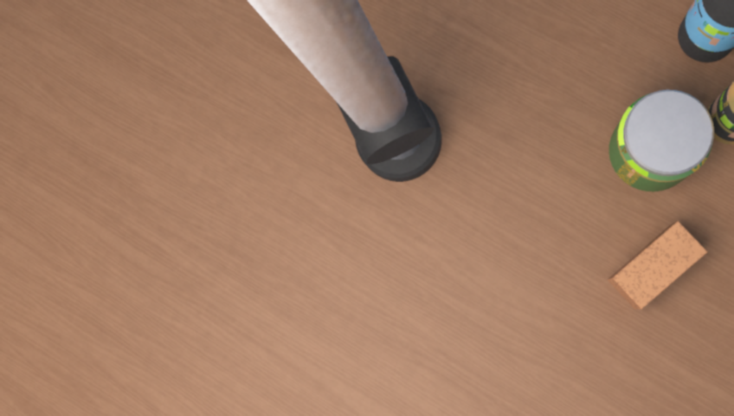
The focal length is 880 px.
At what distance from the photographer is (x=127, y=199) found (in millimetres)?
1006

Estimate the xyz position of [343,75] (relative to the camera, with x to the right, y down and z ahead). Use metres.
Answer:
(-0.016, -0.090, 0.594)

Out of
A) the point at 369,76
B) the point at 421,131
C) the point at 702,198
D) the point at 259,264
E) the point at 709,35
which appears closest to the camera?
the point at 369,76

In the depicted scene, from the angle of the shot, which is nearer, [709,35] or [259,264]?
[709,35]

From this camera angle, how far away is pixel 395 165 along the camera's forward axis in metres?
0.927

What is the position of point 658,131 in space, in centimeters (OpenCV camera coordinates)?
(27.4, -7.2, 82.3)

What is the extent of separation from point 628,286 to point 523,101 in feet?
0.750

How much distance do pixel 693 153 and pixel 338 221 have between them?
37.4 centimetres

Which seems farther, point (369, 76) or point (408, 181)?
point (408, 181)

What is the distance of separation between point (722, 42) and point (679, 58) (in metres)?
0.078

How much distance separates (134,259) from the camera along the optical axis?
99.7 centimetres

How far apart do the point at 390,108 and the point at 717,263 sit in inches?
15.91

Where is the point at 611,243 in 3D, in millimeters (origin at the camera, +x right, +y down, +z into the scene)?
(256, 38, 918)

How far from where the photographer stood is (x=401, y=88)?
0.751m

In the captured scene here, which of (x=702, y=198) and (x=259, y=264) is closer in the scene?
(x=702, y=198)

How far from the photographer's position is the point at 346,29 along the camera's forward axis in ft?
1.737

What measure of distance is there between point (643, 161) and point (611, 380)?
23.6 centimetres

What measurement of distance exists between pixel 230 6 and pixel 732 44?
0.546 meters

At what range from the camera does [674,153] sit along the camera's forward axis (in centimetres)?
81.8

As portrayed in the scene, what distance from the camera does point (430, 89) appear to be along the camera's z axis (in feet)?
3.172

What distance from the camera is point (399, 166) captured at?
927mm

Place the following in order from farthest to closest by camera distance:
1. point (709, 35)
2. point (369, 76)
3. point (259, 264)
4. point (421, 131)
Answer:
point (259, 264) → point (709, 35) → point (421, 131) → point (369, 76)

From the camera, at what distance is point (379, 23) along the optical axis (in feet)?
3.230
